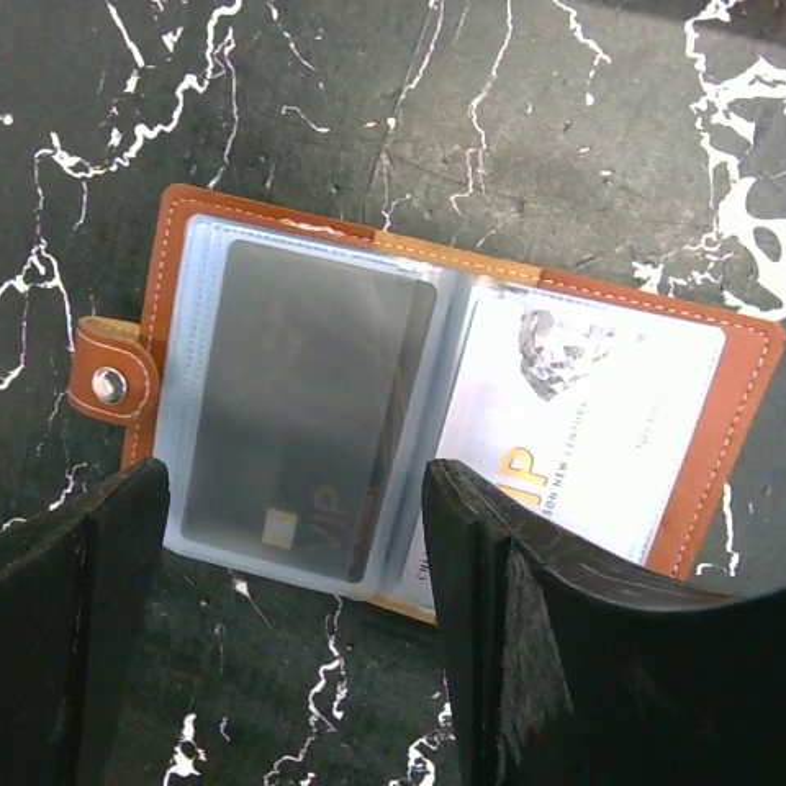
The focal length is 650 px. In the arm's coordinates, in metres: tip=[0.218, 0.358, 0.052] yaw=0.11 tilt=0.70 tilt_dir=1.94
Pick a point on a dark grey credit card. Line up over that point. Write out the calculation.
Dark grey credit card: at (303, 402)
Spot straight below the gripper: (314, 444)
Offset right in the picture ≈ -0.003 m
Offset up in the picture ≈ 0.011 m
Picture right, in the arm's axes = (cos(yaw), sin(yaw)) = (cos(0.11), sin(0.11)) = (0.994, 0.110)
Picture up, in the arm's axes = (-sin(yaw), cos(yaw)) = (-0.110, 0.994)
Move = offset right · picture right + offset up · picture up = -0.003 · (0.994, 0.110) + 0.011 · (-0.110, 0.994) = (-0.004, 0.011) m
New position = tip + move = (0.218, 0.358) + (-0.004, 0.011) = (0.214, 0.369) m
Distance to move = √((-0.004)² + 0.011²) = 0.012 m
Lined up to begin with (within 0.02 m)? 0.012 < 0.02, so yes
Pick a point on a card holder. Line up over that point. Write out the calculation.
Card holder: at (721, 475)
Spot straight below the gripper: (314, 444)
Offset right in the picture ≈ 0.102 m
Offset up in the picture ≈ -0.003 m
Picture right, in the arm's axes = (cos(yaw), sin(yaw)) = (cos(0.11), sin(0.11)) = (0.994, 0.110)
Picture up, in the arm's axes = (-sin(yaw), cos(yaw)) = (-0.110, 0.994)
Move = offset right · picture right + offset up · picture up = 0.102 · (0.994, 0.110) + (-0.003) · (-0.110, 0.994) = (0.102, 0.008) m
New position = tip + move = (0.218, 0.358) + (0.102, 0.008) = (0.320, 0.366) m
Distance to move = √(0.102² + 0.008²) = 0.102 m
Lined up to begin with (within 0.02 m)? 0.102 ≥ 0.02, so no
